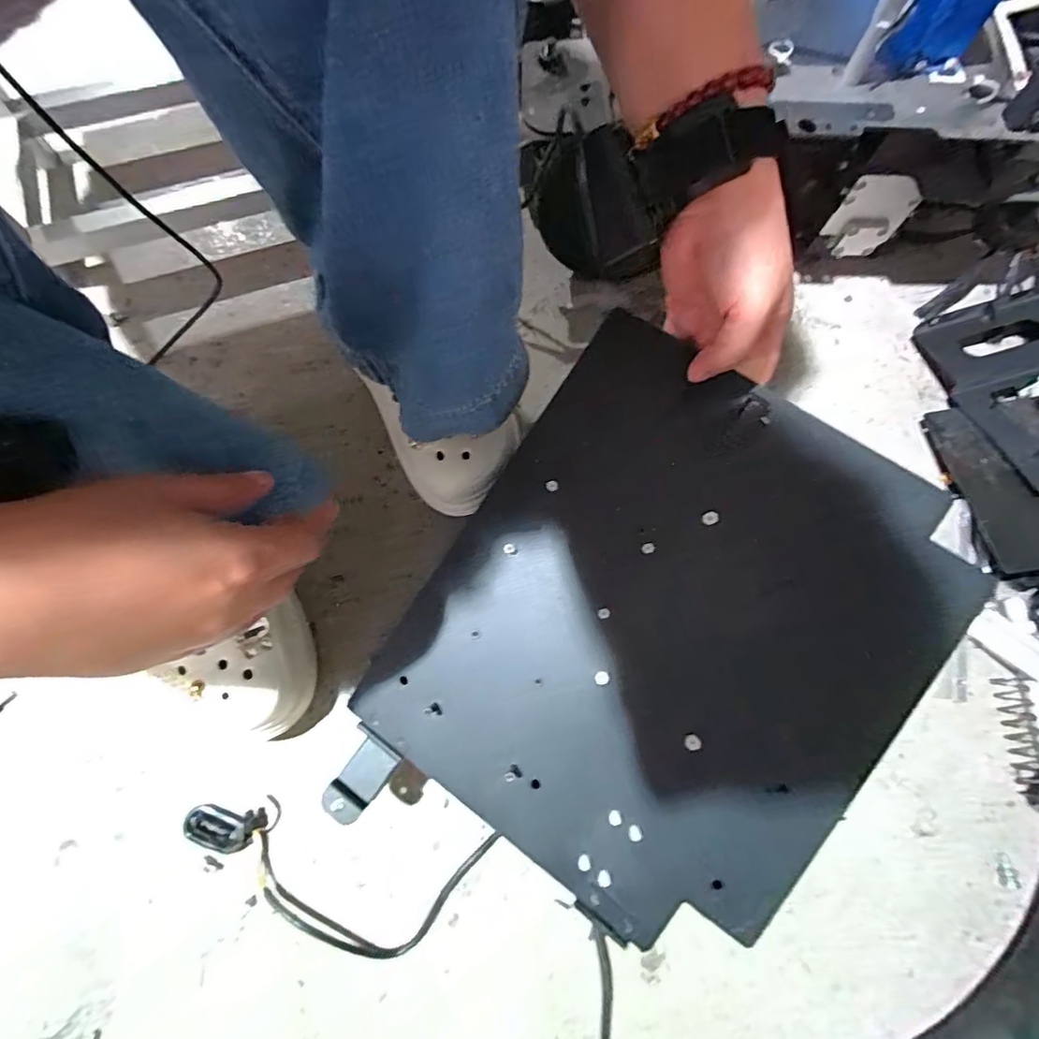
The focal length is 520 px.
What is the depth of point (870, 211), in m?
0.513
